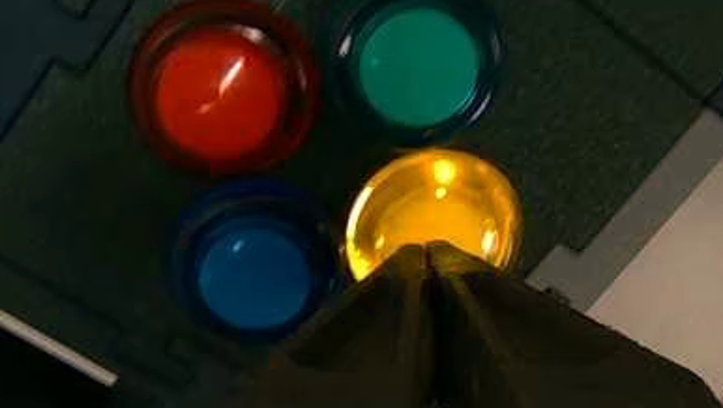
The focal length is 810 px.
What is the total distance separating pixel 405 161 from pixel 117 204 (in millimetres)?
55

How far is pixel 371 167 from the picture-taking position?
0.154 m

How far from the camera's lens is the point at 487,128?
0.496 ft

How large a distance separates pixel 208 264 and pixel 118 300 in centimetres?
2.7

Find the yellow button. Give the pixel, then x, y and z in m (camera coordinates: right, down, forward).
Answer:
[431,214], at (0.013, 0.002, 0.149)

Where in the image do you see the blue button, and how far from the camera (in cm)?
(251,270), 14.5 cm

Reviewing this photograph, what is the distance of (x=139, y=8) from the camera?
0.458 ft

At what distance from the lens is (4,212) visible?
152mm

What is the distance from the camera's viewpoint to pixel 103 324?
16.2cm

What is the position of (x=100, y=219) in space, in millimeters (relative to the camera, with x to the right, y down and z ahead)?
(-49, 3, 154)

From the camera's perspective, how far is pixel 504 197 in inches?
6.01

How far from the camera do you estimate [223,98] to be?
136 mm

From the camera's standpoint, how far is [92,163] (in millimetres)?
150

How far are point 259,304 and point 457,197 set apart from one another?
0.134ft

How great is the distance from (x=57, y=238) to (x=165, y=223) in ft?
0.068

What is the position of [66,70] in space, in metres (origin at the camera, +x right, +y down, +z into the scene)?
(-0.052, -0.024, 0.143)
